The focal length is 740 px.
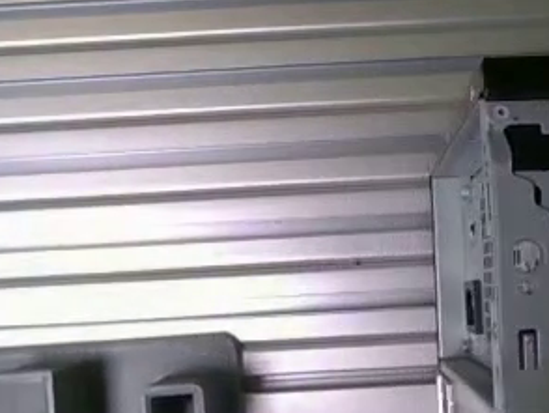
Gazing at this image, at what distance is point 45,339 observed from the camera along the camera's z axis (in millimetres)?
393

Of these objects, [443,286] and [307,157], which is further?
[307,157]

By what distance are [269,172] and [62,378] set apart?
0.143 m

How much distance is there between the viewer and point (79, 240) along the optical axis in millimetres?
396

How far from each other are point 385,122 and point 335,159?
32mm

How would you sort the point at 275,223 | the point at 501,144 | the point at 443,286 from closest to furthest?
the point at 501,144 < the point at 443,286 < the point at 275,223

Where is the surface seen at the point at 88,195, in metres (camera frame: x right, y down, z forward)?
(-0.094, -0.004, 0.398)

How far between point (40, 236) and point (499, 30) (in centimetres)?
25.9

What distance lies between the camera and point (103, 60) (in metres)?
0.404

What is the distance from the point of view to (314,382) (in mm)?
373

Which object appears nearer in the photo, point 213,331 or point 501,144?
point 501,144

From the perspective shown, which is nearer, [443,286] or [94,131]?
[443,286]

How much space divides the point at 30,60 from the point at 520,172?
0.287m

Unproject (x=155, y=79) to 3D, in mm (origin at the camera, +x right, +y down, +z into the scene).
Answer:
(-59, -64, 399)

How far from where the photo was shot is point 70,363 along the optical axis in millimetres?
385

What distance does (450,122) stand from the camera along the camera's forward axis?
377 mm

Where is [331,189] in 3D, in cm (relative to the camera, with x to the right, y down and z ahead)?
(3.0, -0.8, 38.2)

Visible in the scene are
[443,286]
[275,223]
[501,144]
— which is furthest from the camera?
[275,223]

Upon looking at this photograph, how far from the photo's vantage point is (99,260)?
15.51 inches

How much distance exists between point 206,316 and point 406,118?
14.4 centimetres

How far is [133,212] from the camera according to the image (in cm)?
39.4

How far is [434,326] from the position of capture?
368mm

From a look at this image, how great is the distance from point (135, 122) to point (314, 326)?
0.139 m
